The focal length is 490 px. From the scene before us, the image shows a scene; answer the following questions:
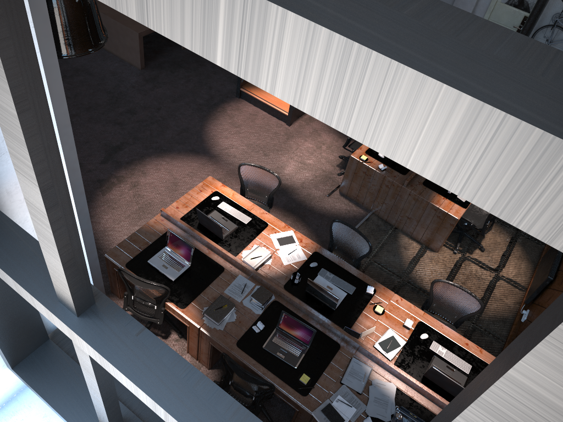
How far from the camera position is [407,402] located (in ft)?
15.2

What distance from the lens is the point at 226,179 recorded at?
24.2ft

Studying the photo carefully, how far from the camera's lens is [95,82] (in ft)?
28.0

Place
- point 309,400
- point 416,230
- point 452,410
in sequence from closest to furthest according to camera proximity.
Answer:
point 452,410, point 309,400, point 416,230

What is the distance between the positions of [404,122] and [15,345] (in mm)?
1767

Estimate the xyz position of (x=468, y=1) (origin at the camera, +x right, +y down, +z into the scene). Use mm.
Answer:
(4094, -4575, 10664)

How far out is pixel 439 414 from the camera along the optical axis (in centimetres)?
54

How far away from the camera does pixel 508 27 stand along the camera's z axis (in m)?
10.6

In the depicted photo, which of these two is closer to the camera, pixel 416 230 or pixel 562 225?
pixel 562 225

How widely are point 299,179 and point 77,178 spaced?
18.3 feet

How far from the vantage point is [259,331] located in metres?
4.90

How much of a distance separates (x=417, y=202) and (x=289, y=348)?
9.97 feet

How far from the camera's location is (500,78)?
270 millimetres

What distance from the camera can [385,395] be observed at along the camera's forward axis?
15.2ft

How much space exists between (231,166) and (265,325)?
3269 mm

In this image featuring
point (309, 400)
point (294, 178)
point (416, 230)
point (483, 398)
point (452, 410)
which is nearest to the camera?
point (483, 398)

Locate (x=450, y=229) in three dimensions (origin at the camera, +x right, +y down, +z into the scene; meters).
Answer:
(2.31, 0.26, 6.67)

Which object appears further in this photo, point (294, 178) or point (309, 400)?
point (294, 178)

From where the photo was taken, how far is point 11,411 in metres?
1.85

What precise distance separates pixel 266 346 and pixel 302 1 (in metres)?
4.73

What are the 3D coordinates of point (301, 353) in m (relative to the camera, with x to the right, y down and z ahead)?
(0.19, 1.40, 4.81)

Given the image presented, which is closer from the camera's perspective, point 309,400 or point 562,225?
point 562,225

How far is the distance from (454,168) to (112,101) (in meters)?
8.69
